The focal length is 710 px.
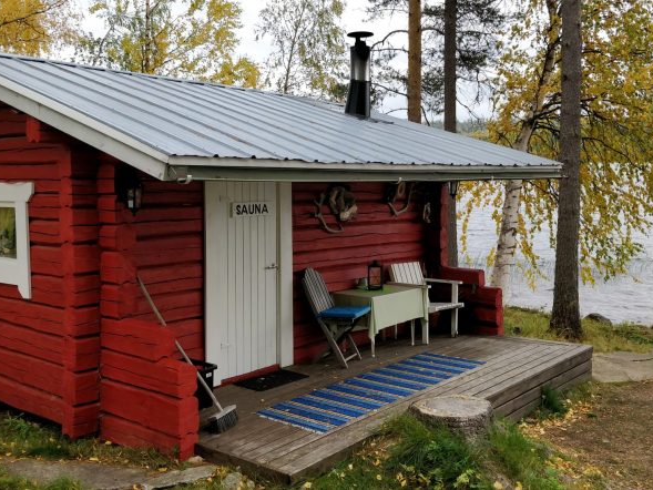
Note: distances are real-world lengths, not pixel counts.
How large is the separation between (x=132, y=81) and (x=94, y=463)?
3.74m

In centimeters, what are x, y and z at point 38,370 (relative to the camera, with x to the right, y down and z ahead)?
(-228, 100, 562)

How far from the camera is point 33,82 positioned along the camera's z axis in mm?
5318

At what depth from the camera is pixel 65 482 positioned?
4325 millimetres

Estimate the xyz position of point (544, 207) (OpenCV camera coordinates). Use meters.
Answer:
(4.65, -0.79, 15.15)

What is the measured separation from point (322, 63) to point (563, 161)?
10962 mm

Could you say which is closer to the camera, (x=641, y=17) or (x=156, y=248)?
(x=156, y=248)

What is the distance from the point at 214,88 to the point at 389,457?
4.98 m

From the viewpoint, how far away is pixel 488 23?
14.2 m

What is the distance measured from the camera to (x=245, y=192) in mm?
6524

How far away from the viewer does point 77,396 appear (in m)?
5.22

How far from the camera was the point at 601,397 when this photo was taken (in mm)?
7608

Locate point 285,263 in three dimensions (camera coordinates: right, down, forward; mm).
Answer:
(-404, 180, 6994)

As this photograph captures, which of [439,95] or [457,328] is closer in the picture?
[457,328]

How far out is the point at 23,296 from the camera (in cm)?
566

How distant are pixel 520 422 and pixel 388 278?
2521mm

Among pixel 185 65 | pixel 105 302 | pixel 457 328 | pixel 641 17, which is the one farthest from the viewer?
pixel 185 65

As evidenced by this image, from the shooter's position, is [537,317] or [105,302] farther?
[537,317]

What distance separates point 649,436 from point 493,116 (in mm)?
9724

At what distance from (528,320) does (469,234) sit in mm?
25756

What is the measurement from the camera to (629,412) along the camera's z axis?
7.07 meters

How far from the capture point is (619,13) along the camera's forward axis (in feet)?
44.7

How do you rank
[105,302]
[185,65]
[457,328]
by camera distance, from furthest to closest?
[185,65] → [457,328] → [105,302]
